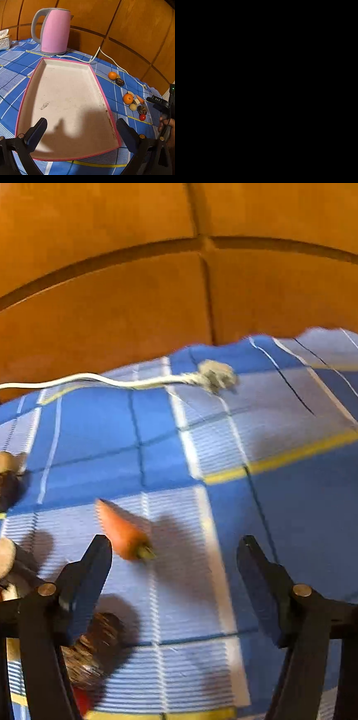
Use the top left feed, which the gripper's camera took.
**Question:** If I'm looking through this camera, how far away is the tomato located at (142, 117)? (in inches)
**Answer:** 9.4 in.

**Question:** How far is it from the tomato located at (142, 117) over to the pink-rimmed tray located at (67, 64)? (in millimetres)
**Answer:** 343 mm.

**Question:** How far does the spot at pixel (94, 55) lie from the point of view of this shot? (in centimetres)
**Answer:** 52.3 cm.

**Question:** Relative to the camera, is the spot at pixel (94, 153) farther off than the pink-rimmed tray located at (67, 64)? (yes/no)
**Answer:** No.

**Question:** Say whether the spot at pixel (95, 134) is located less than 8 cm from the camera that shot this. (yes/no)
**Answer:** No.

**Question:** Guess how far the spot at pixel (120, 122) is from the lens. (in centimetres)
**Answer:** 9.4 cm.

